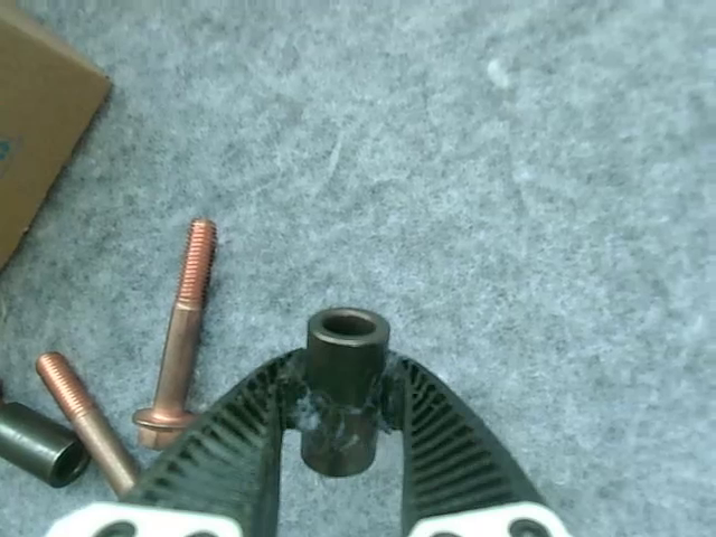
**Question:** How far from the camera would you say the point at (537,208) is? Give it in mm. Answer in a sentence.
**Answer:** It's 147 millimeters away.

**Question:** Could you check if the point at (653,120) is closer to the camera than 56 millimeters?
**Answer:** no

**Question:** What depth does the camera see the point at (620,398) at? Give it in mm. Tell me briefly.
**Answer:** Maybe 140 millimeters.

